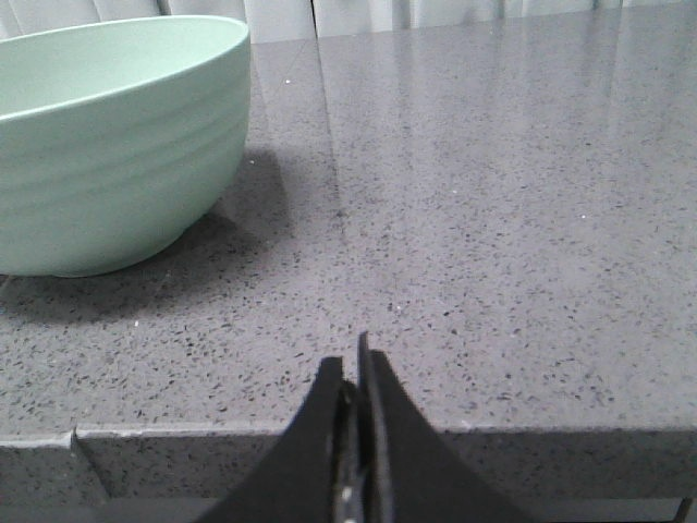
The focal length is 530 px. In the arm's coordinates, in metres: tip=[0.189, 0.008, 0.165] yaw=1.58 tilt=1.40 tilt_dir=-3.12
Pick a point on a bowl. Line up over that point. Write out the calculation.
Bowl: pixel (120, 158)
Spot straight below the gripper: below the image
Error right in the image ≈ -0.086 m
Error up in the image ≈ 0.109 m
Image right, in the arm's axes = (cos(yaw), sin(yaw)) = (cos(1.58), sin(1.58)) = (-0.009, 1.000)
Image up, in the arm's axes = (-sin(yaw), cos(yaw)) = (-1.000, -0.009)
Move = error right * image right + error up * image up = -0.086 * (-0.009, 1.000) + 0.109 * (-1.000, -0.009) = (-0.108, -0.087) m
Goal = tip + move = (0.189, 0.008) + (-0.108, -0.087) = (0.081, -0.079) m
Distance to move = sqrt((-0.108)^2 + (-0.087)^2) = 0.139 m
Lined up before moving (within 0.02 m)? 0.139 >= 0.02, so no
